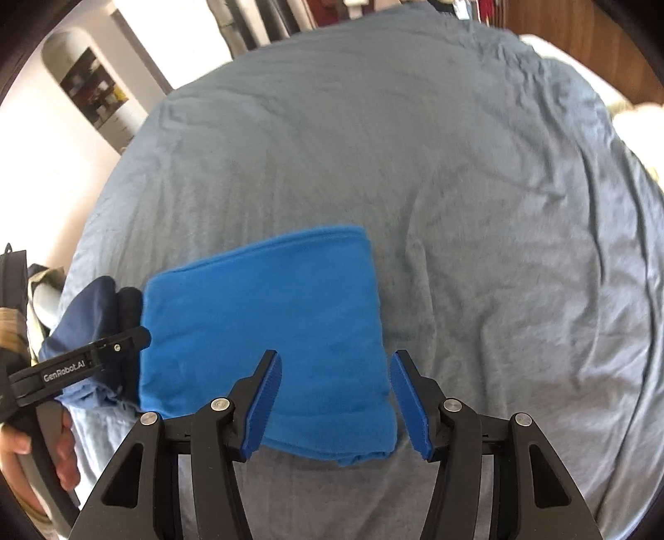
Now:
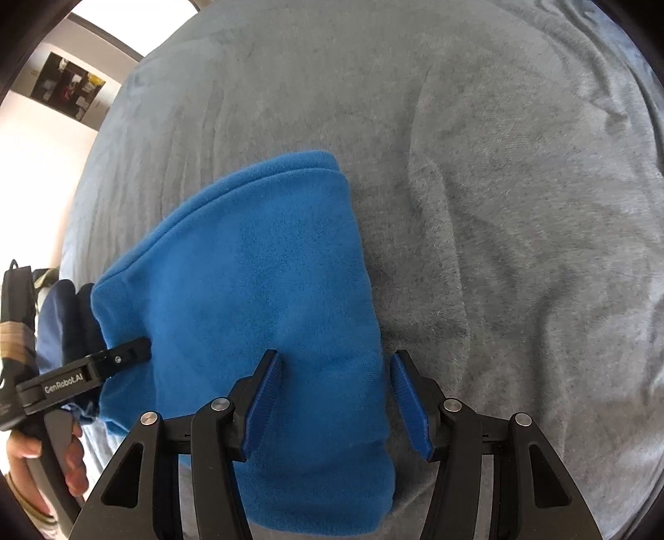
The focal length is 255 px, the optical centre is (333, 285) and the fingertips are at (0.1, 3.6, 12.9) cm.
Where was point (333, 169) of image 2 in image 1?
[364, 237]
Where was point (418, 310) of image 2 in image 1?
[408, 320]
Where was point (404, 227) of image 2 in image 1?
[400, 276]
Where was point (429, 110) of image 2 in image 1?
[421, 209]
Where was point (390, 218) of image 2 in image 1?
[392, 271]
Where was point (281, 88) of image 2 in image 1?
[326, 173]
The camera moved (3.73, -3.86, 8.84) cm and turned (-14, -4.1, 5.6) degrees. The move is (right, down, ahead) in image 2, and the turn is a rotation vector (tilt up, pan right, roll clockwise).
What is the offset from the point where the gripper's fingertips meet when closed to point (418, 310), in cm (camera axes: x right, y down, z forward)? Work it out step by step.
Same point in image 1: (408, 320)
Lens distortion: small
With the camera's turn undone = (408, 320) rotated by (14, 4.1, -5.6) degrees = (428, 249)
Shift in y = 249 - 310 = -61 px
Pixels from centre = 249 - 285 = -36 px
Depth = (focal length * move down - pixels from centre * move ahead) / shift = (255 * (-3.86) - (-36) * 8.84) / (-61) = (-984.3 - (-318.24)) / (-61) = -666.06 / (-61) = 10.9 cm
Right of the camera: about 3.8 cm
Down from the camera: about 1.1 cm
Offset = (right, down, depth) - fingertips = (3.8, 1.1, 10.9) - (0.1, 3.6, 12.9) = (3.7, -2.5, -2.0) cm
If I closed now, would that point be between the fingertips? no
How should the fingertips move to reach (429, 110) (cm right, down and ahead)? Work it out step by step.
Same point in image 1: (421, 209)
Lens distortion: too large to triangulate
Estimated depth: about 12.0 cm
Right of the camera: about 5.8 cm
Down from the camera: about -10.6 cm
Offset = (right, down, depth) - fingertips = (5.8, -10.6, 12.0) - (0.1, 3.6, 12.9) = (5.7, -14.2, -0.9) cm
If I closed now, would that point be between the fingertips? no
